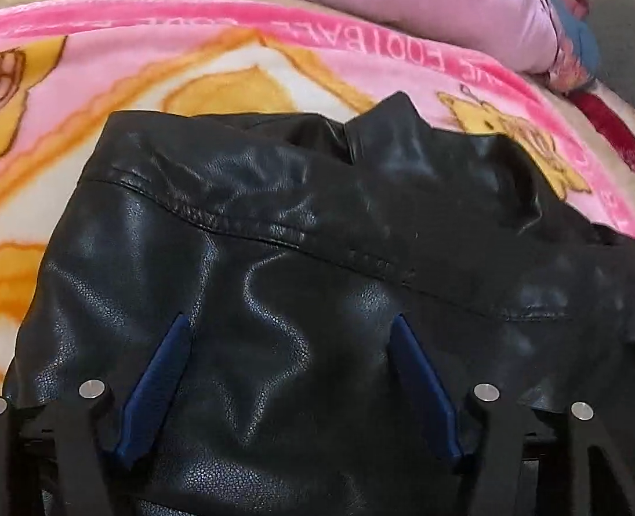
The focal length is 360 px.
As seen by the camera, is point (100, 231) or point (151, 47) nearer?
point (100, 231)

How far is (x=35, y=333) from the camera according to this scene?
86mm

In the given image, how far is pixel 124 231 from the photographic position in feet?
0.37

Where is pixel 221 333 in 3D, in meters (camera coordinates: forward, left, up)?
(0.104, 0.029, -0.023)

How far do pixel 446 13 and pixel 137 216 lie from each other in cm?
68.4

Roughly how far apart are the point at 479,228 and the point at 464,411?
0.12 m

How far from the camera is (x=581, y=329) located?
0.496ft

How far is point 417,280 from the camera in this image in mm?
136

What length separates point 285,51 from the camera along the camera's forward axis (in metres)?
0.32

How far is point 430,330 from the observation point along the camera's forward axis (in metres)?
0.13

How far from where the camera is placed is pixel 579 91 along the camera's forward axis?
0.75 metres

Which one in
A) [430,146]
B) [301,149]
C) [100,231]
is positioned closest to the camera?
[100,231]

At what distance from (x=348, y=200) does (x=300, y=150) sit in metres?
0.03

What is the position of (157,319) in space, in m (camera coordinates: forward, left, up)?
(0.100, 0.048, -0.019)

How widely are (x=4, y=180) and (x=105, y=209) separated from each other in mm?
117

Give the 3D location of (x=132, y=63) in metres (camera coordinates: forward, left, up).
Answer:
(0.242, 0.156, 0.165)

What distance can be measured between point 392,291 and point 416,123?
15.7 cm

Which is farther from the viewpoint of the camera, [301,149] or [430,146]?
[430,146]

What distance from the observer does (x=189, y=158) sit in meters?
0.14

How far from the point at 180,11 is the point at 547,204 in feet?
1.47

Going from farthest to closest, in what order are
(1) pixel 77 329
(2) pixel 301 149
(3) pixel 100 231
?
(2) pixel 301 149
(3) pixel 100 231
(1) pixel 77 329

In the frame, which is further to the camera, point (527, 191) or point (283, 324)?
point (527, 191)

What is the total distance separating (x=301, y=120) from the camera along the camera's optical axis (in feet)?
0.70
